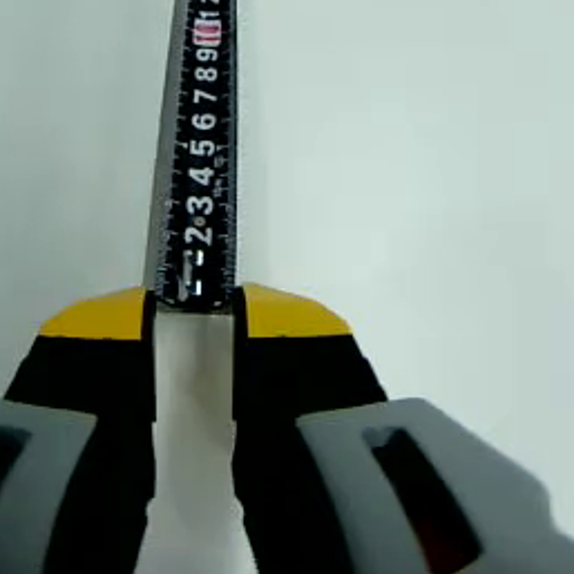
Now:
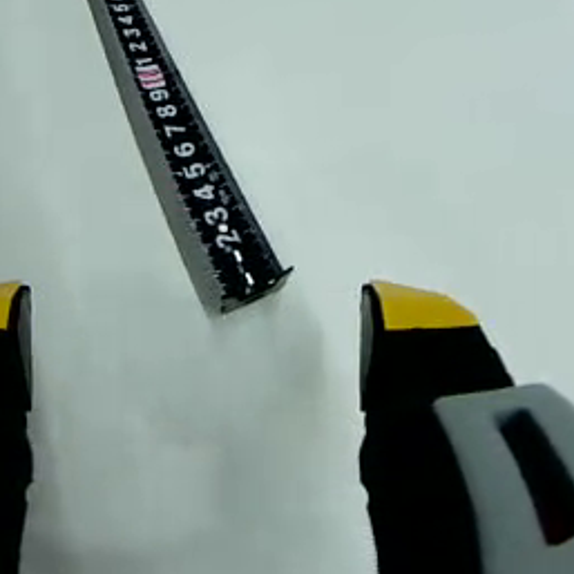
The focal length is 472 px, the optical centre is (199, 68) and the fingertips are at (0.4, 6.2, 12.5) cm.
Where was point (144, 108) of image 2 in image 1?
[181, 64]
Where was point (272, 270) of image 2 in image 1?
[224, 289]
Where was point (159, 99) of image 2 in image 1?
[205, 59]
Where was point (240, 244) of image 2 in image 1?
[207, 247]
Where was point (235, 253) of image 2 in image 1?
[198, 254]
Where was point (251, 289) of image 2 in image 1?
[191, 298]
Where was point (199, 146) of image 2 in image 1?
[221, 122]
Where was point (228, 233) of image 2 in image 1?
[202, 230]
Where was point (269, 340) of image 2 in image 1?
[194, 355]
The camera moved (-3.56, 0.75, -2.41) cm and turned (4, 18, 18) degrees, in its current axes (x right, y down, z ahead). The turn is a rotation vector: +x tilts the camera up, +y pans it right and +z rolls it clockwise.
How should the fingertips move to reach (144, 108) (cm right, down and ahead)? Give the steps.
In image 1: (181, 64)
Lens distortion: small
With the camera's turn undone = (181, 64) rotated by (-4, -18, -18) degrees = (33, 128)
Disparity in x = 33 - 144 = -111 px
Pixels from centre = 33 - 199 = -166 px
Depth = (focal length * move right - pixels from centre * move ahead) / disparity = (472 * (-3.56) - (-166) * (-2.41)) / (-111) = (-1680.32 - 400.06) / (-111) = -2080.38 / (-111) = 18.7 cm
Right of the camera = (x - centre x) * depth / focal length = (144 - 199) * 18.7 / 472 = -2.2 cm
Down from the camera = (y - centre y) * depth / focal length = (108 - 68) * 18.7 / 472 = 1.6 cm
Offset = (right, down, depth) - fingertips = (-2.2, 1.6, 18.7) - (0.4, 6.2, 12.5) = (-2.6, -4.6, 6.2) cm
Would the fingertips close on that exact spot? no
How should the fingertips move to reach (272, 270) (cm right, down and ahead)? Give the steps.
In image 1: (224, 289)
Lens distortion: noticeable, but triangulation still works here
With the camera's turn undone = (224, 289) rotated by (-4, -18, -18) degrees = (151, 337)
Disparity in x = 151 - 272 = -121 px
Pixels from centre = 151 - 199 = -48 px
Depth = (focal length * move right - pixels from centre * move ahead) / disparity = (472 * (-3.56) - (-48) * (-2.41)) / (-121) = (-1680.32 - 115.68) / (-121) = -1796 / (-121) = 14.8 cm
Right of the camera ≈ 2.5 cm
Down from the camera ≈ 6.9 cm
Offset = (right, down, depth) - fingertips = (2.5, 6.9, 14.8) - (0.4, 6.2, 12.5) = (2.1, 0.7, 2.3) cm
Would the fingertips close on that exact spot? no
